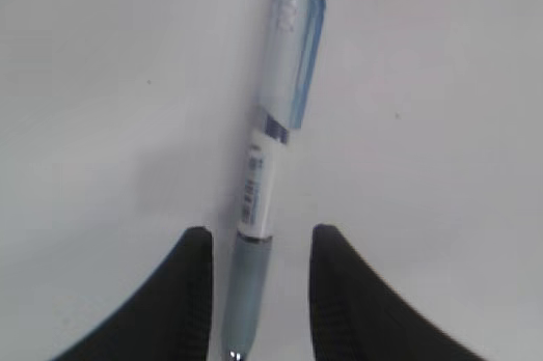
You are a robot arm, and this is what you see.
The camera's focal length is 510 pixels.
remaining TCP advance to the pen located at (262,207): 3.6 centimeters
